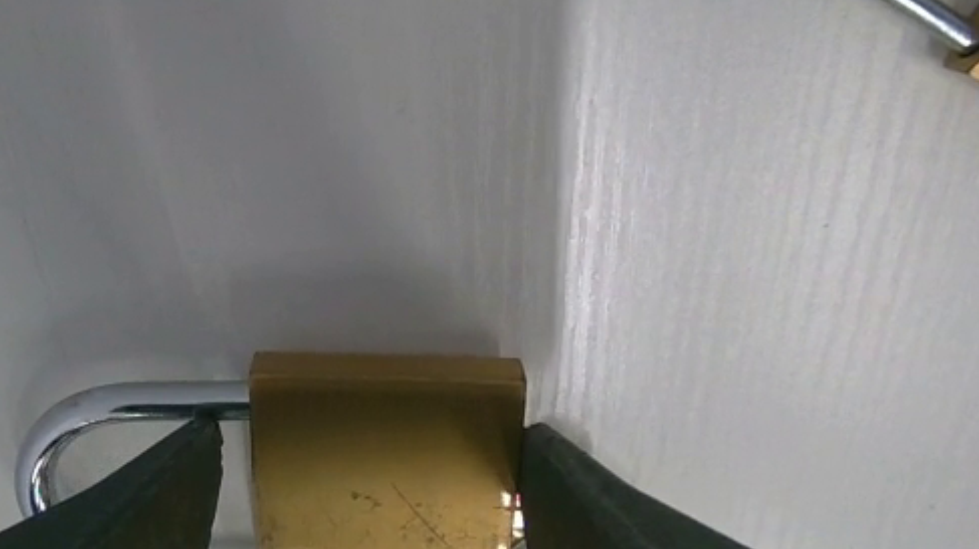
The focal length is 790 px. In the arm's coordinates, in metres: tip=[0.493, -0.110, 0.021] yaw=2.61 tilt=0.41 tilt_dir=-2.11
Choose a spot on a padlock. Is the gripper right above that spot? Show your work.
Padlock: pixel (382, 453)
Going straight down, the gripper lands at: (364, 438)
Offset right in the image ≈ 0.004 m
Offset up in the image ≈ 0.001 m
Image right, in the arm's axes = (cos(yaw), sin(yaw)) = (cos(2.61), sin(2.61)) = (-0.862, 0.507)
Image up, in the arm's axes = (-sin(yaw), cos(yaw)) = (-0.507, -0.862)
Move = offset right × image right + offset up × image up = 0.004 × (-0.862, 0.507) + 0.001 × (-0.507, -0.862) = (-0.004, 0.001) m
Target = tip + move = (0.493, -0.110) + (-0.004, 0.001) = (0.489, -0.109) m
Distance to move = √((-0.004)² + 0.001²) = 0.004 m
Lined up (within 0.02 m)? 0.004 < 0.02, so yes
